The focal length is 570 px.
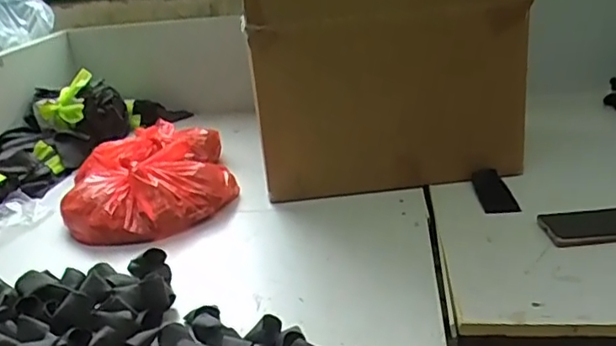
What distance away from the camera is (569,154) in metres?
1.046

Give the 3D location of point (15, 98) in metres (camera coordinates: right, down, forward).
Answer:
(-0.654, -0.166, 1.284)

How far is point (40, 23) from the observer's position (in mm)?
1407

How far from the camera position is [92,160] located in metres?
1.075

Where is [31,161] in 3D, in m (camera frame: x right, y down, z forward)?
(-0.550, -0.023, 1.143)

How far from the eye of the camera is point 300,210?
0.970 meters

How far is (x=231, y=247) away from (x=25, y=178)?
508 mm

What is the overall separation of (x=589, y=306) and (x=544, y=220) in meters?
0.184

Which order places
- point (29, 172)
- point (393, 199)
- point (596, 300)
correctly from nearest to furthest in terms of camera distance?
point (596, 300), point (393, 199), point (29, 172)

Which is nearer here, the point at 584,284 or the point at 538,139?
the point at 584,284

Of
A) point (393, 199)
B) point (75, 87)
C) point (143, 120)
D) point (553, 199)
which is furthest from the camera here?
point (143, 120)

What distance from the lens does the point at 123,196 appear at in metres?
0.945

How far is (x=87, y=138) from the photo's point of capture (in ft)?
4.147

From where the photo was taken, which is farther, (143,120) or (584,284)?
(143,120)

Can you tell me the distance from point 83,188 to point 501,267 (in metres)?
0.682

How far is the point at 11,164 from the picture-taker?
1118 millimetres

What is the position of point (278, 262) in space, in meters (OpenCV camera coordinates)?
(-0.044, 0.130, 0.838)

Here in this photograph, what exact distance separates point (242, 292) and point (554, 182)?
1.729 ft

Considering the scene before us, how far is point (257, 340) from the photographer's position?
645 millimetres

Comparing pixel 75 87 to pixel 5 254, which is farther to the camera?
pixel 75 87

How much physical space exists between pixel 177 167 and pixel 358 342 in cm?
49.9

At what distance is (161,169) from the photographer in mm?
1000

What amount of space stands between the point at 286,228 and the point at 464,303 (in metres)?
0.329
